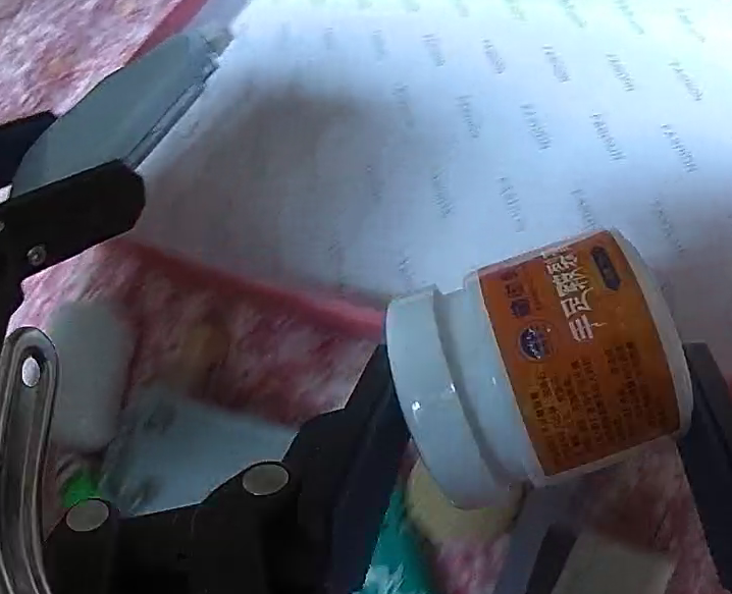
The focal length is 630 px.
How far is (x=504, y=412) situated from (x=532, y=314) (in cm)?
1.5

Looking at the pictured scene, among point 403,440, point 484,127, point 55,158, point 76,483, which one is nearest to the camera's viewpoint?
point 403,440

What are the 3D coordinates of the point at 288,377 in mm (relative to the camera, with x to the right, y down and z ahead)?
(-26, 26, 204)

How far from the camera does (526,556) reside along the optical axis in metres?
0.144

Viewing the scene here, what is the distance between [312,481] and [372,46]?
0.741 ft

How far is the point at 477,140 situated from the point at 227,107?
120 millimetres

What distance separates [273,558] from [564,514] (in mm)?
95

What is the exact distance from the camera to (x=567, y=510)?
0.145 meters

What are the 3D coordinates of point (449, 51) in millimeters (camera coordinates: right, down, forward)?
(32, -103, 250)

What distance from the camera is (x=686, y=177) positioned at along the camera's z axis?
0.190m

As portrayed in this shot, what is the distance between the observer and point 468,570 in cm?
16.2

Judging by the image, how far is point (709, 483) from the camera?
3.04 inches

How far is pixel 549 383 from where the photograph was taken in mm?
88

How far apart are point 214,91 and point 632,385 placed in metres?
0.251

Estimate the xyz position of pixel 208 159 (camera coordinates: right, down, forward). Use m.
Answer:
(-0.070, -0.056, 0.260)

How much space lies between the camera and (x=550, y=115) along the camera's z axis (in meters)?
0.219

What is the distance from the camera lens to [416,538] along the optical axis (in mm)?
163

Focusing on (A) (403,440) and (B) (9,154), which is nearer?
(A) (403,440)

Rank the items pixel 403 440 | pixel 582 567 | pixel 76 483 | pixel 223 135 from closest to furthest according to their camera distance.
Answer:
pixel 403 440
pixel 582 567
pixel 76 483
pixel 223 135

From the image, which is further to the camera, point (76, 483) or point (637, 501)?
point (76, 483)

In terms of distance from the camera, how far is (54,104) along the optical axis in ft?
1.088

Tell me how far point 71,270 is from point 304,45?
0.149 meters

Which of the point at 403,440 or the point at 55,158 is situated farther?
the point at 55,158
